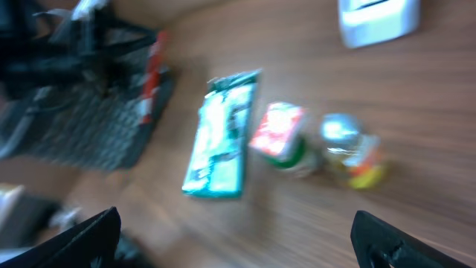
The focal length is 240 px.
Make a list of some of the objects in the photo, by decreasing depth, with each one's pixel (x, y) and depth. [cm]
1. white plastic container: [362, 22], 39.3 cm
2. small glass bottle: [353, 155], 24.1 cm

